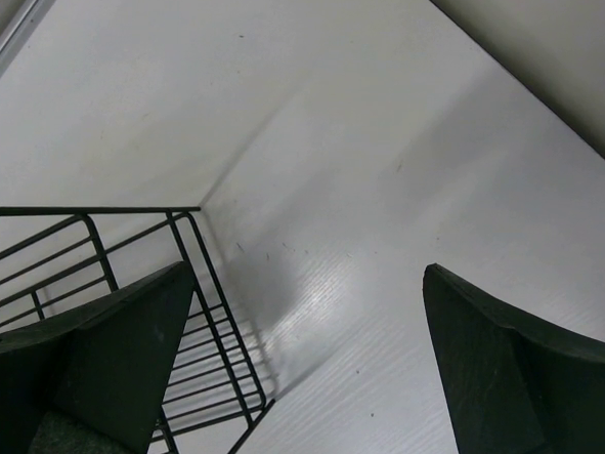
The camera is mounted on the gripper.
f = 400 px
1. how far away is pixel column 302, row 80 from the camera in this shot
14.0 inches
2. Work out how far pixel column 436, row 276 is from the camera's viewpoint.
5.2 inches
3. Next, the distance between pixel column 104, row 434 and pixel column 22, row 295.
17.6 inches
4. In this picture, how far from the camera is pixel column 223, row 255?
15.2 inches
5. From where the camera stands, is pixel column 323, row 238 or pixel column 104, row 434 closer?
pixel column 104, row 434
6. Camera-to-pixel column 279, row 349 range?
14.7 inches
